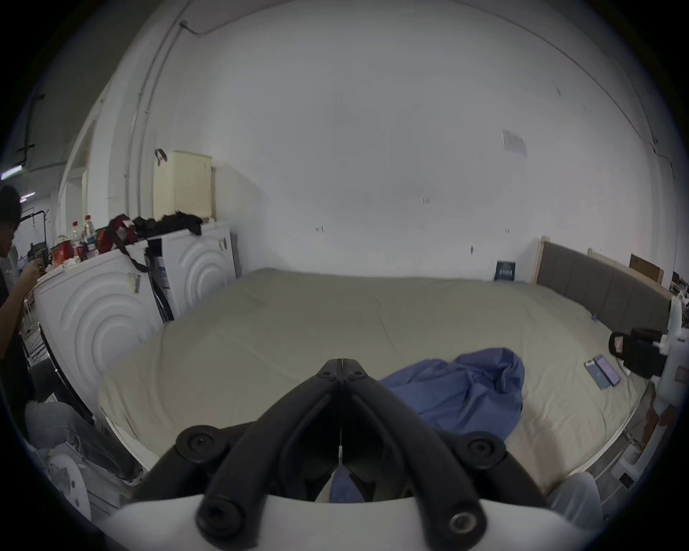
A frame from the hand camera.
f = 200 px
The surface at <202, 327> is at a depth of 23.4in.
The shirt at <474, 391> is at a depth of 13.6in.
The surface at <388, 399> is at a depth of 2.8in.
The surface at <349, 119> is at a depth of 38.5in.
